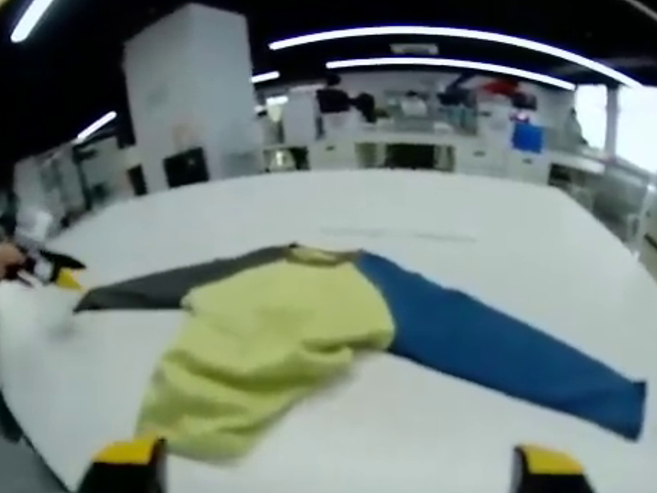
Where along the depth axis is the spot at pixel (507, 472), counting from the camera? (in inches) Somewhere near 6.1 inches.
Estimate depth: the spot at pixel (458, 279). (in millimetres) Looks like 409 millimetres.
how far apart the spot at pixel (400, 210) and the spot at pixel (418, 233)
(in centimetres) I get 14.1 centimetres.
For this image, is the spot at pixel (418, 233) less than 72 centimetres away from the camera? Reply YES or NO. YES.
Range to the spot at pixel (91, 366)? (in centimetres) Around 30.3 centimetres.
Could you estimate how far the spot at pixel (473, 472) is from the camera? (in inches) Somewhere near 6.4 inches.
